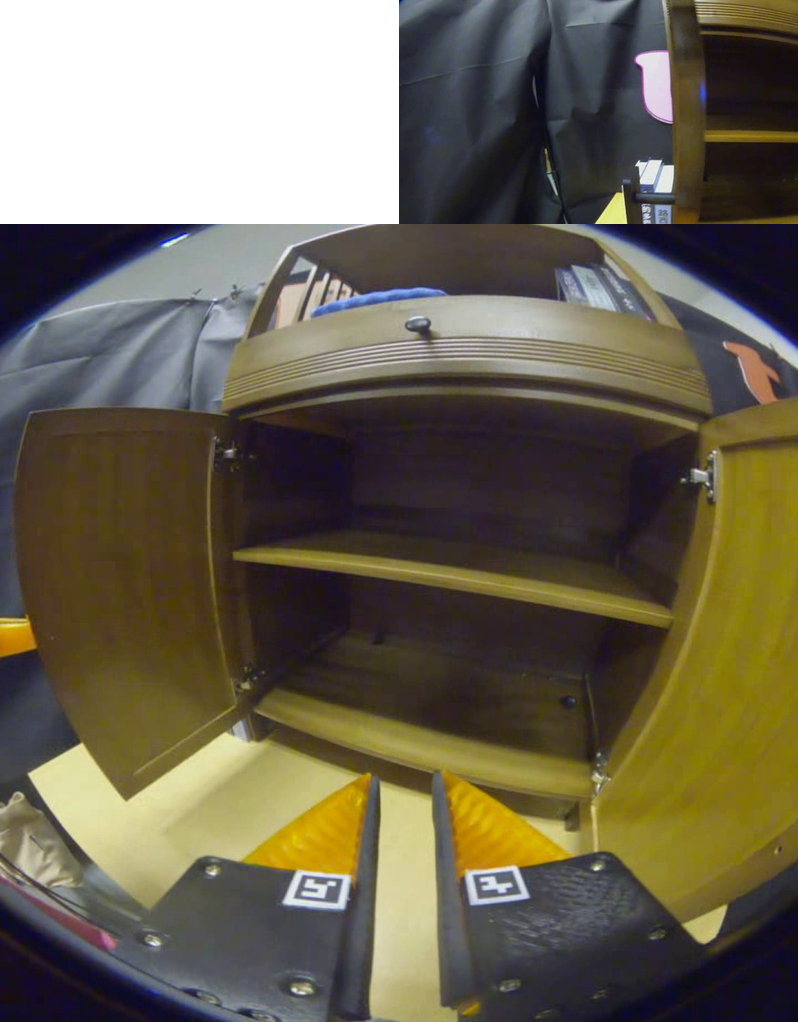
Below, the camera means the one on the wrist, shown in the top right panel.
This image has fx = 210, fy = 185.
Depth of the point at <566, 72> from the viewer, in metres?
I'd estimate 0.666 m.

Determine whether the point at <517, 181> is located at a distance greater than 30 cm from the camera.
yes

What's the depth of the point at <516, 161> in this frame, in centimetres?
The depth is 53.4 cm.

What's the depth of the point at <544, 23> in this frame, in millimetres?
It's 620 mm away.

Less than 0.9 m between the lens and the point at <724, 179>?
yes

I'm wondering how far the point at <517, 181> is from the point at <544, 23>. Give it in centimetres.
approx 56.3 cm

